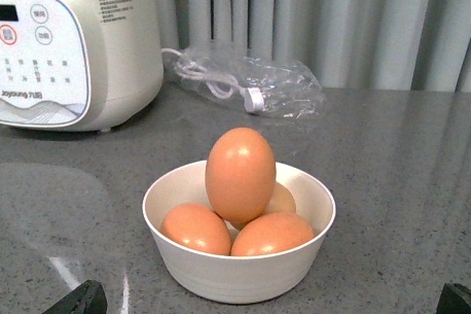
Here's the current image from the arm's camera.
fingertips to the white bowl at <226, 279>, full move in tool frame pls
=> Left by 11 mm / down by 76 mm / forward by 93 mm
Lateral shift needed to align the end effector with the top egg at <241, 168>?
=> Left by 3 mm
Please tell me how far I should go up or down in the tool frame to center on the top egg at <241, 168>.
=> Down by 30 mm
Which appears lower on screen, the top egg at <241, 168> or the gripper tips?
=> The gripper tips
